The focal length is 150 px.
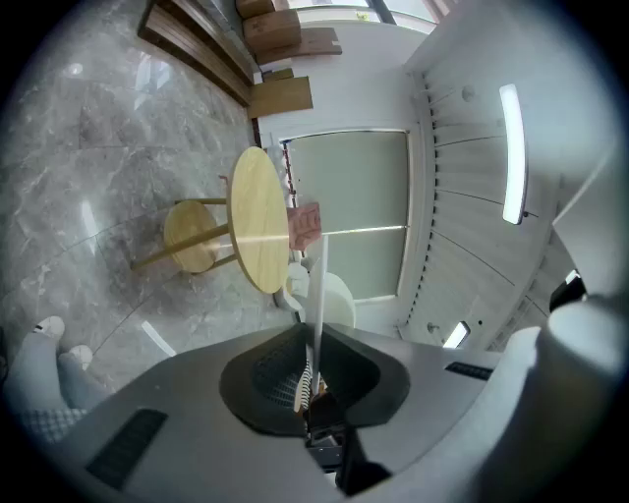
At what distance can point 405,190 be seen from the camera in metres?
2.294

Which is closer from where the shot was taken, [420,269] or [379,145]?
[379,145]

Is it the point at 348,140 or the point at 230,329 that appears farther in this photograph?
the point at 348,140

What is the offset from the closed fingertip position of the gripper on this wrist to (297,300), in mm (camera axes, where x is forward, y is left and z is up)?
(2452, 259, -808)

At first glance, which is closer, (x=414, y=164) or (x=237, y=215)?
(x=237, y=215)

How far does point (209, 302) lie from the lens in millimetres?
995

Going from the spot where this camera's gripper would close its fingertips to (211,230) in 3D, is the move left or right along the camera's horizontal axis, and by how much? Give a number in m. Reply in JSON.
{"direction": "left", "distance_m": 0.366}

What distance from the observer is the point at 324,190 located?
7.776 feet

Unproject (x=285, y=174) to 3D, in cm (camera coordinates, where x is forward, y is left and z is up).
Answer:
(202.3, 38.0, 114.3)

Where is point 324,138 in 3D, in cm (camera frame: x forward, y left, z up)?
(203.6, -21.6, 183.2)

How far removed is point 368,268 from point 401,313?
1.546 meters

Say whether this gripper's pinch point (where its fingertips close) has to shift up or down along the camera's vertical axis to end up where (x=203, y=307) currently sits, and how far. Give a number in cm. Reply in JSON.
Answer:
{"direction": "down", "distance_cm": 36.4}

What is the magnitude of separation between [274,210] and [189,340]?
1.003 meters

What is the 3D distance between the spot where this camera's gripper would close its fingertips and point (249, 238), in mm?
357

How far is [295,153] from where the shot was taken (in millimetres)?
2139

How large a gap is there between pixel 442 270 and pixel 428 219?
0.921 m

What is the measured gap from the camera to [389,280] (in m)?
3.029

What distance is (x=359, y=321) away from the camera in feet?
10.829

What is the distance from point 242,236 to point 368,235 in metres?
2.619

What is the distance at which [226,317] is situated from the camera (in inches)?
45.35

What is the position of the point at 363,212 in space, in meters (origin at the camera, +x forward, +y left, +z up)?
(2.499, -0.915, 0.695)

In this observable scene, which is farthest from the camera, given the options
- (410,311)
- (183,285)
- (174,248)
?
(410,311)

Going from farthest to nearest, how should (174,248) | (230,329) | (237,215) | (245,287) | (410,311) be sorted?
(410,311) → (245,287) → (230,329) → (174,248) → (237,215)

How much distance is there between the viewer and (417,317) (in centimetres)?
276.6

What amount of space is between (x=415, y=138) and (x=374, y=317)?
3.795 meters

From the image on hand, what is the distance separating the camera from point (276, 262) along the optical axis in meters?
0.630

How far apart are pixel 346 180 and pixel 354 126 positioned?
2.854ft
